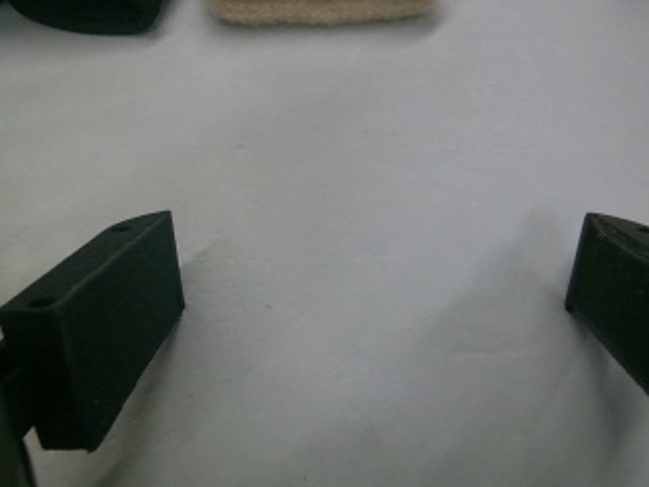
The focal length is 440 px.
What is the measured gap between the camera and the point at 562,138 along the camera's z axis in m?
0.118

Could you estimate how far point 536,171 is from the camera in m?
0.114

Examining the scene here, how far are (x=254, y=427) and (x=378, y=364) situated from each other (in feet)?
0.093

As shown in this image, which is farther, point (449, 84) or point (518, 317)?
point (449, 84)

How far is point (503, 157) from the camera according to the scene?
116 millimetres

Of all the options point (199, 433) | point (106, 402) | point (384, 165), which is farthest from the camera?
point (384, 165)

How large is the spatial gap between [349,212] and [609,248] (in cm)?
5.7

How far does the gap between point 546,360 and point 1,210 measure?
134 mm

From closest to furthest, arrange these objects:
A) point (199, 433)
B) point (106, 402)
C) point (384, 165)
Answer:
point (106, 402) → point (199, 433) → point (384, 165)

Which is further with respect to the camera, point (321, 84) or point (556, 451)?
point (321, 84)

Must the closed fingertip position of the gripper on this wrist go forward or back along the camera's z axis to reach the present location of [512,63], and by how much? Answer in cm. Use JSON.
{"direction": "forward", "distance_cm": 2.3}

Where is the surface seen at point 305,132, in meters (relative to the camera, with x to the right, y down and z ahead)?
(-0.005, -0.030, 0.120)

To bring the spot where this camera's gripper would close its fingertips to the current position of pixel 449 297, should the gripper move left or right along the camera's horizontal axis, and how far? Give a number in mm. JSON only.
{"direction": "right", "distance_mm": 18}

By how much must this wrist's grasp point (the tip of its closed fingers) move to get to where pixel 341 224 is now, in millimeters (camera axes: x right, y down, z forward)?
(-6, 0, 1)

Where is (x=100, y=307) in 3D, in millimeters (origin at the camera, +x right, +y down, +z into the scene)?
(-34, 10, 68)

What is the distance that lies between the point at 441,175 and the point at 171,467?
0.296 feet

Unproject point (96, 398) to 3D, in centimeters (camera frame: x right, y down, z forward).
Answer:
(-3.4, 2.3, 6.7)

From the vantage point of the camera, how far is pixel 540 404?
0.089m

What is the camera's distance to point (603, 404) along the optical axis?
0.089 meters

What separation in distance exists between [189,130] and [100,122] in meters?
0.025

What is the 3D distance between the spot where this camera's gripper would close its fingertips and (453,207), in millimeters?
23

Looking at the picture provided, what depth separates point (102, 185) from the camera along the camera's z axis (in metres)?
0.115

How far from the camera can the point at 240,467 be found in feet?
0.283

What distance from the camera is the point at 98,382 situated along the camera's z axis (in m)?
0.067

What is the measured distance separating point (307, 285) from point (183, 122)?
0.059m

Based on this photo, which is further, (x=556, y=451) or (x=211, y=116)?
(x=211, y=116)

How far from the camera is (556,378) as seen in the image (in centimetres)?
9.1
